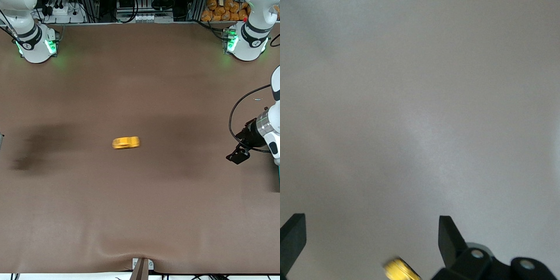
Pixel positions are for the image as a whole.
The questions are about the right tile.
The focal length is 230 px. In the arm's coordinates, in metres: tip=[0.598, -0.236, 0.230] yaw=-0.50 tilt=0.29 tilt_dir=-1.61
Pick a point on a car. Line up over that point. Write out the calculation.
Car: pixel (399, 269)
Spot straight below the gripper: (362, 133)
Gap right in the picture ≈ 0.067 m
Gap up in the picture ≈ -0.333 m
Picture right, in the arm's axes = (cos(yaw), sin(yaw)) = (cos(-0.50), sin(-0.50)) = (0.878, -0.479)
Picture up, in the arm's axes = (-sin(yaw), cos(yaw)) = (0.479, 0.878)
Move = gap right * picture right + gap up * picture up = 0.067 * (0.878, -0.479) + (-0.333) * (0.479, 0.878) = (-0.101, -0.324) m
New position = tip + move = (0.598, -0.236) + (-0.101, -0.324) = (0.497, -0.560) m
Distance to move = sqrt((-0.101)^2 + (-0.324)^2) = 0.339 m
Lined up already (within 0.02 m)? 0.339 >= 0.02, so no
